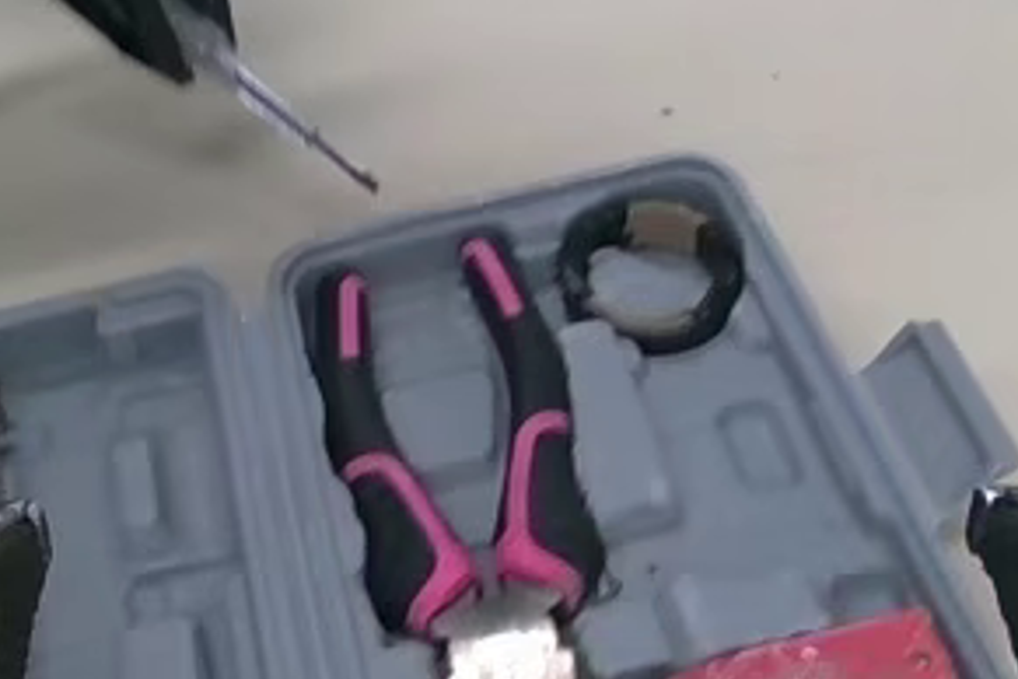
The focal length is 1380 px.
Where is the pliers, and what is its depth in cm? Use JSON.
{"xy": [505, 659], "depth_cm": 26.9}
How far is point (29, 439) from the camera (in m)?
0.327
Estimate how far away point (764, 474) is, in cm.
29.4
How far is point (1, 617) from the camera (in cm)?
9.2
